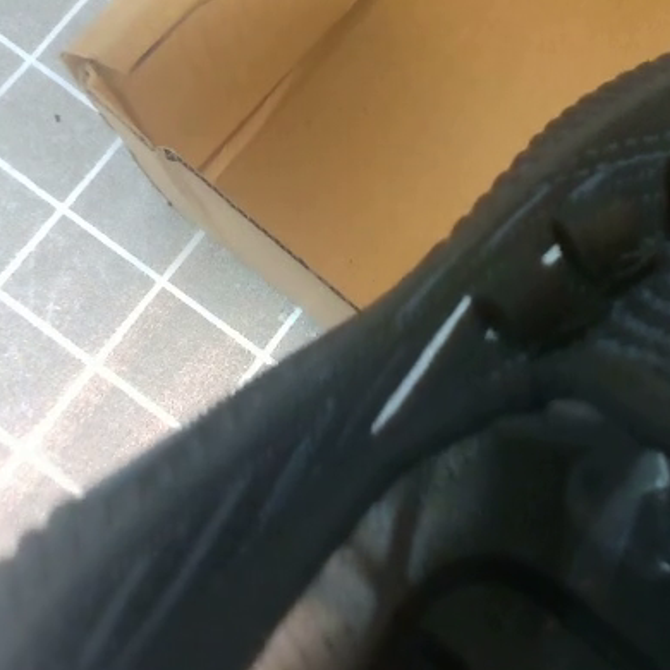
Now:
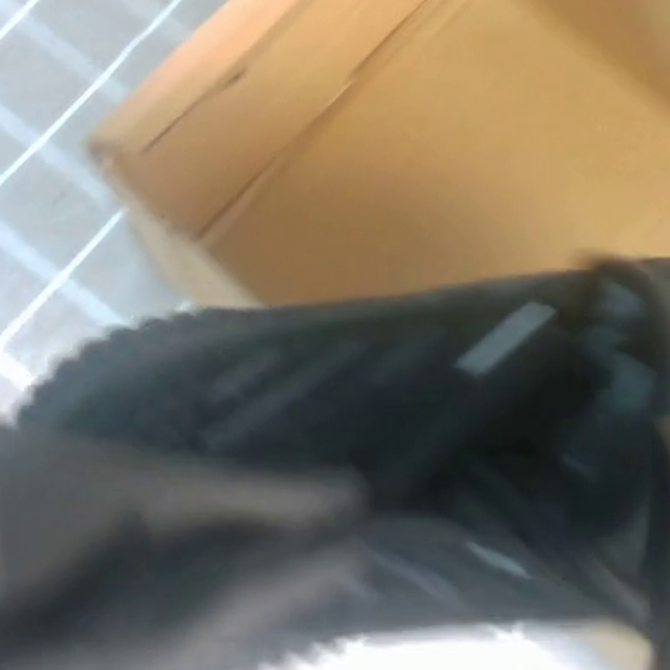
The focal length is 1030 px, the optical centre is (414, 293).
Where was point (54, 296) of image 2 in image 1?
[57, 227]
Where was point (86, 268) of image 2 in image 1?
[91, 196]
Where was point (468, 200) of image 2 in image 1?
[506, 108]
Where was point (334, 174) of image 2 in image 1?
[356, 83]
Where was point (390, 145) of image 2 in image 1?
[419, 48]
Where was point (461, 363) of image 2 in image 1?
moved
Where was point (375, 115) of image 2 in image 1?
[401, 15]
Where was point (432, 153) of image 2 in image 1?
[465, 57]
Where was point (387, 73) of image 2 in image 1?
out of view
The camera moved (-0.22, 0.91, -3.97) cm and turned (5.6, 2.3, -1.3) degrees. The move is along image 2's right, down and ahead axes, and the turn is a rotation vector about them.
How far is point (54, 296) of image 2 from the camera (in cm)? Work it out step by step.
Match in image 1: (57, 227)
Lens distortion: small
Corrected for the turn = (57, 227) rotated by (-5.6, -2.3, 1.3) degrees = (11, 319)
Parallax in x = 11 - 54 = -43 px
Pixels from centre = 11 - 414 = -403 px
Depth = (focal length * move right - pixels from centre * move ahead) / parallax = (1030 * (-0.22) - (-403) * (-3.97)) / (-43) = (-226.6 - 1599.91) / (-43) = -1826.51 / (-43) = 42.5 cm
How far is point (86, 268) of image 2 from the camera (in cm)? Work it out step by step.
Match in image 1: (91, 196)
Lens distortion: small
Corrected for the turn = (91, 196) rotated by (-5.6, -2.3, 1.3) degrees = (48, 289)
Parallax in x = 48 - 86 = -38 px
Pixels from centre = 48 - 414 = -366 px
Depth = (focal length * move right - pixels from centre * move ahead) / parallax = (1030 * (-0.22) - (-366) * (-3.97)) / (-38) = (-226.6 - 1453.02) / (-38) = -1679.62 / (-38) = 44.2 cm
